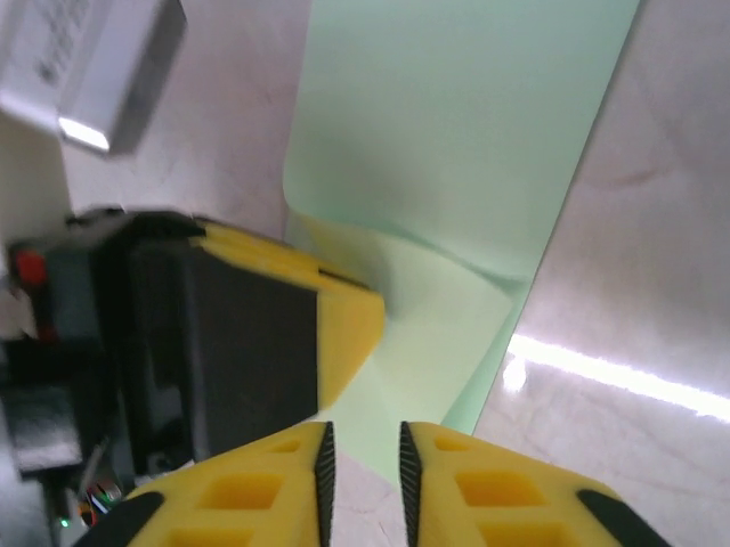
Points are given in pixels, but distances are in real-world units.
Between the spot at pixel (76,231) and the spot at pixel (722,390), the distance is 16 cm.
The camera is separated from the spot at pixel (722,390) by 11 cm.
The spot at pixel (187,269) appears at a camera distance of 10 cm.
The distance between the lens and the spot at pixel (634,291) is 11 cm.
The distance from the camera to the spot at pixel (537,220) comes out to 12 cm.
